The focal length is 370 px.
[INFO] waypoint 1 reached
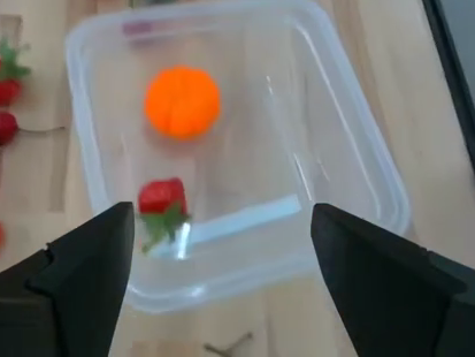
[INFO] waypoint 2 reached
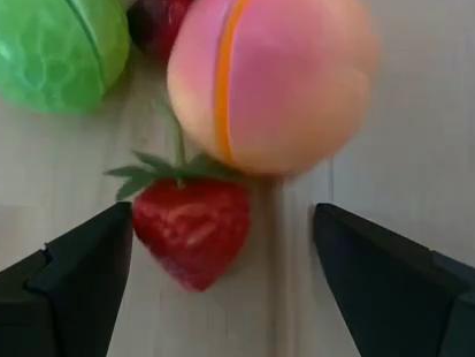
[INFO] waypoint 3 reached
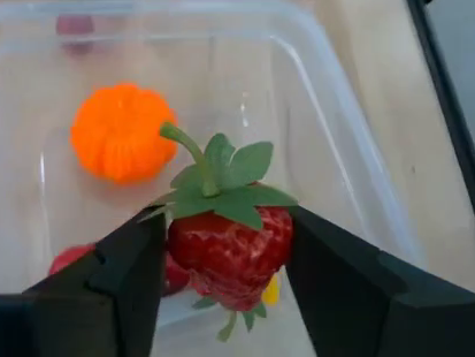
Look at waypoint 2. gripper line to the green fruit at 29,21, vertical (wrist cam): 5 cm up
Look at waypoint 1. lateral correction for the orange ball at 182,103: left
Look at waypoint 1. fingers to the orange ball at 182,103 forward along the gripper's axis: 14 cm
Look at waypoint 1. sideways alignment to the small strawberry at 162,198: 3 cm to the left
